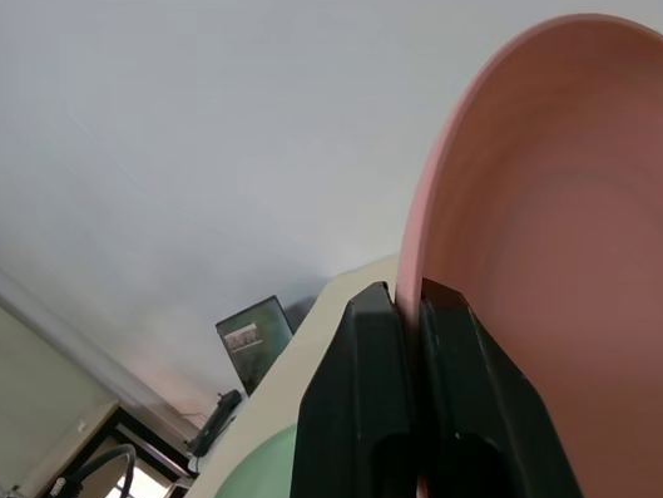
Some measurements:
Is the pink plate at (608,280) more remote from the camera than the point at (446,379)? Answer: Yes
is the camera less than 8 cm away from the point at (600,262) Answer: No
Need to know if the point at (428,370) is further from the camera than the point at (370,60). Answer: No
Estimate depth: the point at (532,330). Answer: 13.0 cm
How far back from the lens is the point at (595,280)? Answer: 14.6 cm
